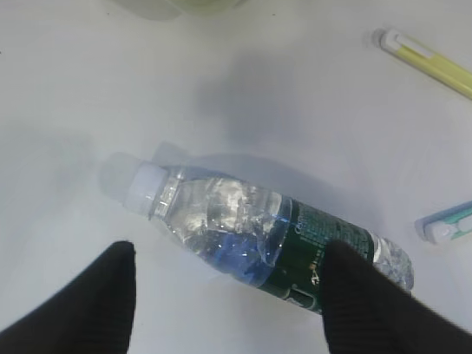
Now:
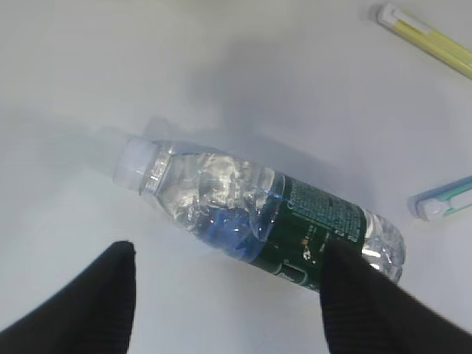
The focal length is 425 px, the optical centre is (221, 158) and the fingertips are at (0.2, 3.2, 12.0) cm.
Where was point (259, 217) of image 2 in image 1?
[266, 242]
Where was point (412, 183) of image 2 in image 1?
[418, 206]
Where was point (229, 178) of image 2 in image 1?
[237, 203]
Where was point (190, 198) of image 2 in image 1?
[198, 222]
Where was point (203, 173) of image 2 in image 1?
[211, 198]
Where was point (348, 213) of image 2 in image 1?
[355, 238]
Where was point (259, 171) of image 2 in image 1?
[267, 195]
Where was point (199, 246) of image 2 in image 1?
[208, 271]
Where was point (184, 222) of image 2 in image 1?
[193, 246]
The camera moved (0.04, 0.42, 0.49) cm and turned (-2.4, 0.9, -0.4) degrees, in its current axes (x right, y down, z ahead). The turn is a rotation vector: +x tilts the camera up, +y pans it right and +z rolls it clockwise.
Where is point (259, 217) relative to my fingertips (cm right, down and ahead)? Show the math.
In image 1: (266, 242)
Lens distortion: small
With the camera's turn undone = (266, 242) rotated by (2.4, -0.9, 0.4) degrees = (258, 224)
Shift in y = 224 − 217 = 7 px, too small to triangulate
Depth by eye ≈ 24.4 cm
Right of the camera = (x − centre x) × depth ÷ focal length = (259 − 221) × 24.4 ÷ 425 = 2.2 cm
Down from the camera = (y − centre y) × depth ÷ focal length = (217 − 158) × 24.4 ÷ 425 = 3.4 cm
Offset = (right, down, depth) − fingertips = (2.2, 3.4, 24.4) − (0.2, 3.2, 12.0) = (2.0, 0.2, 12.4) cm
Between the fingers? no
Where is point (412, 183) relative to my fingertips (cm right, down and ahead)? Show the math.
In image 1: (418, 206)
Lens distortion: small
With the camera's turn undone = (418, 206) rotated by (2.4, -0.9, 0.4) degrees = (409, 189)
Shift in y = 189 − 183 = 6 px, too small to triangulate
Depth by eye ≈ 31.5 cm
Right of the camera ≈ 14.0 cm
Down from the camera ≈ 1.8 cm
Offset = (right, down, depth) − fingertips = (14.0, 1.8, 31.5) − (0.2, 3.2, 12.0) = (13.8, -1.4, 19.5) cm
Between the fingers? no
